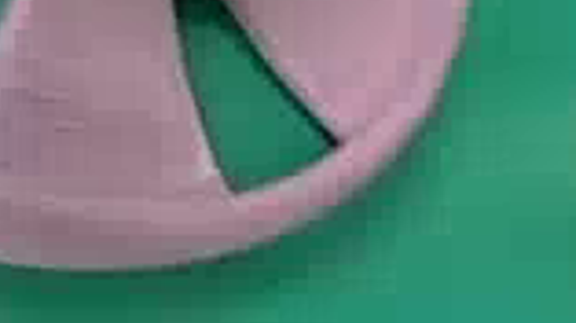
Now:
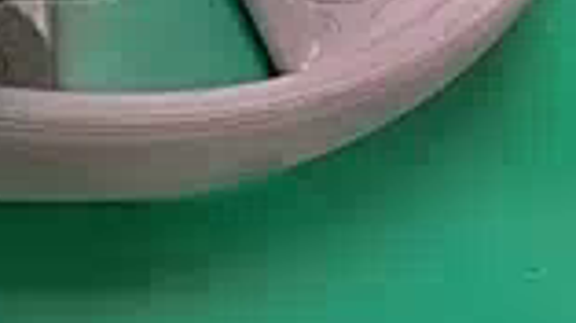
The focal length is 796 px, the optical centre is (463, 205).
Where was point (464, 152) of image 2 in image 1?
[434, 133]
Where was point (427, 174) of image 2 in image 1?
[417, 155]
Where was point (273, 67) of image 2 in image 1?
[314, 120]
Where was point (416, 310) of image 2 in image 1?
[437, 240]
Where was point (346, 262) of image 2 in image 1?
[390, 224]
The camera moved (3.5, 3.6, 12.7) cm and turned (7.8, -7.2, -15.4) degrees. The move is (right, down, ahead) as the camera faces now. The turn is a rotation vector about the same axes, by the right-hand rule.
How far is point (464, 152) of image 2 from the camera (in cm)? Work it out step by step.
Match in image 1: (434, 133)
Lens distortion: small
With the camera's turn undone = (434, 133) rotated by (-7.8, 7.2, 15.4) degrees = (539, 249)
Shift in y = 249 − 152 = 97 px
Pixels from centre = 249 − 205 = 44 px
Depth = (focal length × move down − pixels from centre × move ahead) ÷ shift = (796 × 3.6 − 44 × 12.7) ÷ 97 = (2865.6 − 558.8) ÷ 97 = 2306.8 ÷ 97 = 23.8 cm
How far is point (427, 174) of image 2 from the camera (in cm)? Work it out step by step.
Match in image 1: (417, 155)
Lens distortion: small
With the camera's turn undone = (417, 155) rotated by (-7.8, 7.2, 15.4) degrees = (517, 265)
Shift in y = 265 − 174 = 91 px
Pixels from centre = 265 − 205 = 60 px
Depth = (focal length × move down − pixels from centre × move ahead) ÷ shift = (796 × 3.6 − 60 × 12.7) ÷ 91 = (2865.6 − 762) ÷ 91 = 2103.6 ÷ 91 = 23.1 cm
